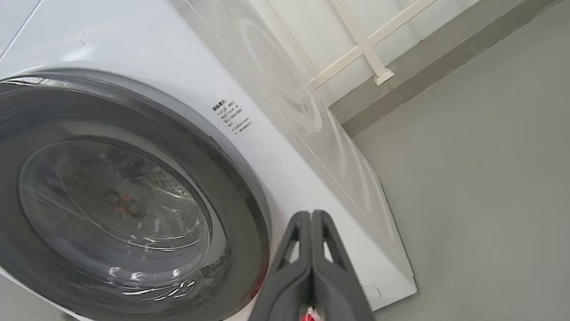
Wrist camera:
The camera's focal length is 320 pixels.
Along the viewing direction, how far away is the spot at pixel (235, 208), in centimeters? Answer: About 45.9 cm from the camera.
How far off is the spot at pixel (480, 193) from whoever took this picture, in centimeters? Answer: The depth is 69.8 cm.
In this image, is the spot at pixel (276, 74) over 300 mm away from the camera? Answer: yes
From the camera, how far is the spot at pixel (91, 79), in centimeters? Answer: Close to 41.3 cm.
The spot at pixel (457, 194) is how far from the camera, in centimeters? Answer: 74.4 cm or so.
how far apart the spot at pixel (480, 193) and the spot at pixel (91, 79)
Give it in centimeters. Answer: Roughly 75.5 cm in a straight line.
